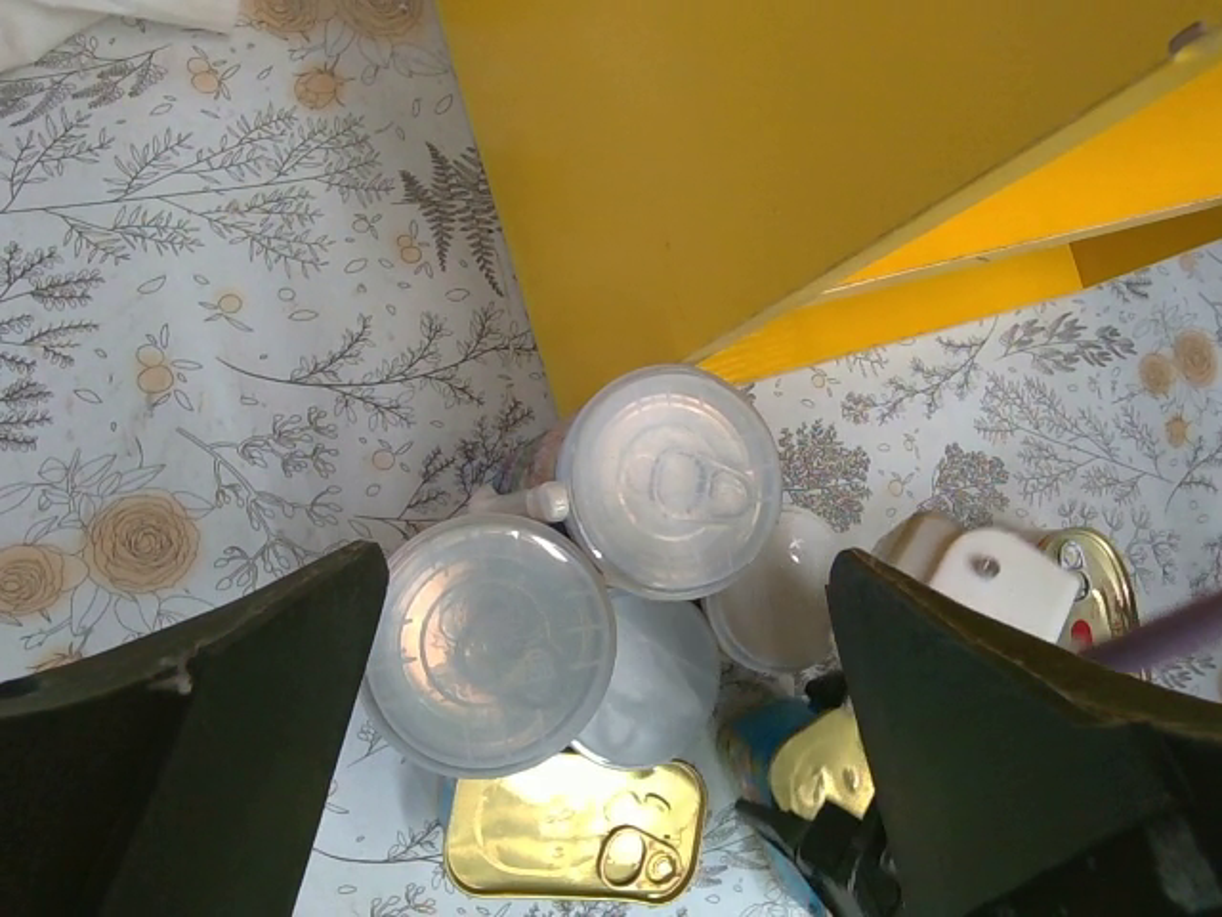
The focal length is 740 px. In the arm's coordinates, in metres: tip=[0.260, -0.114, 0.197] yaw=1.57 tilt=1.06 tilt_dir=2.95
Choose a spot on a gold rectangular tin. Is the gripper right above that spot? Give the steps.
Gold rectangular tin: pixel (569, 826)
Spot straight below the gripper: (542, 566)
Gap right in the picture ~ 0.035 m
Gap up in the picture ~ -0.096 m
Picture right, in the arm's axes = (cos(yaw), sin(yaw)) = (cos(1.57), sin(1.57)) = (0.001, 1.000)
Picture up, in the arm's axes = (-sin(yaw), cos(yaw)) = (-1.000, 0.001)
Move = gap right * picture right + gap up * picture up = 0.035 * (0.001, 1.000) + (-0.096) * (-1.000, 0.001) = (0.096, 0.035) m
Target = tip + move = (0.260, -0.114) + (0.096, 0.035) = (0.356, -0.079) m
Length of the move = sqrt(0.096**2 + 0.035**2) = 0.102 m
Lined up (within 0.02 m)? 0.102 >= 0.02, so no
